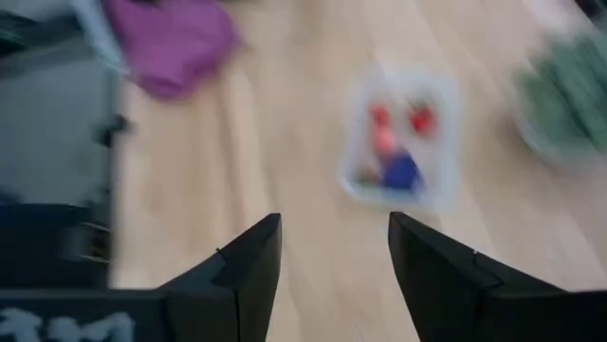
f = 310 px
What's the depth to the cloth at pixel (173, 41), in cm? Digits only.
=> 50.5
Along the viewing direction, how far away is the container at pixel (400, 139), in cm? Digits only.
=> 41.0
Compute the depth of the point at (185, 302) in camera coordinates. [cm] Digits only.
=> 4.0
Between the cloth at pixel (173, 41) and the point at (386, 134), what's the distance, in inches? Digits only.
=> 15.1
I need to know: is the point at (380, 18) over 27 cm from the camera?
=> Yes.
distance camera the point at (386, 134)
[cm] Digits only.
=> 38.1
